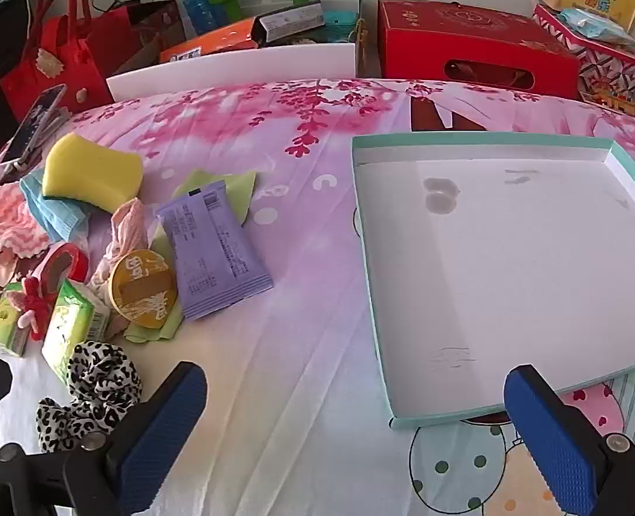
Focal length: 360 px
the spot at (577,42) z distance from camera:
41.8 centimetres
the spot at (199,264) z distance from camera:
23.6 centimetres
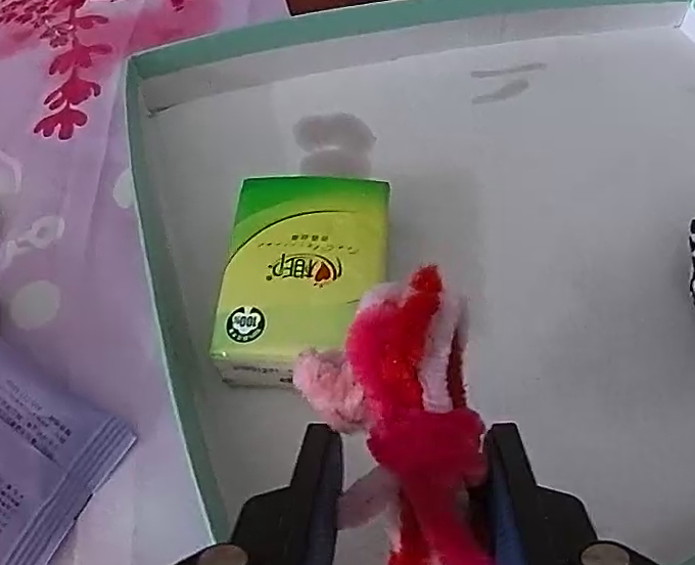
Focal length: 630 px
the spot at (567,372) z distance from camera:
18.8 centimetres
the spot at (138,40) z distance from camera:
27.0 centimetres
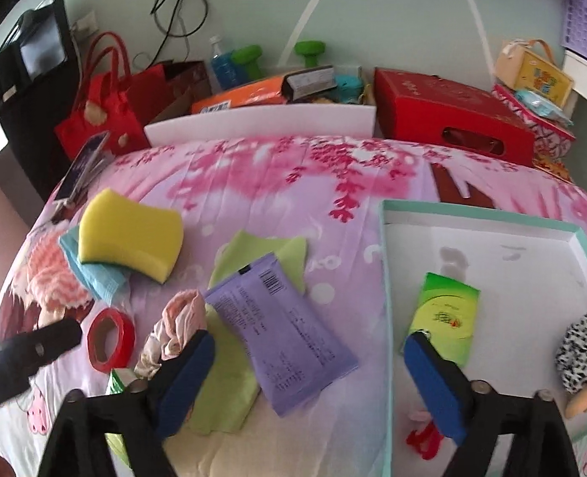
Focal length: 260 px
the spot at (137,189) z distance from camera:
31.9 centimetres
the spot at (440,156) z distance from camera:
30.9 centimetres
